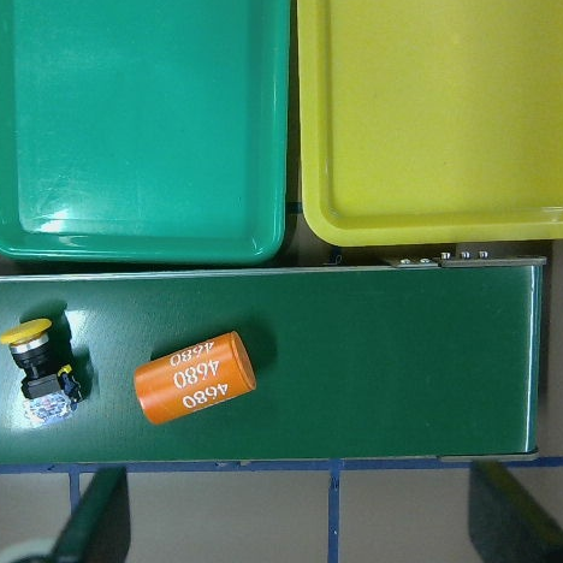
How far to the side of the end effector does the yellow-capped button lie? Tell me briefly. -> I'd say 18.0 cm to the left.
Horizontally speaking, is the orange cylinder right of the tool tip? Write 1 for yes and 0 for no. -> 0
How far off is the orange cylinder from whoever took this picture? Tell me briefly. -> Estimated at 40.8 cm.
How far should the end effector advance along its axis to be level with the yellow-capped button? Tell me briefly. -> Close to 25.8 cm.
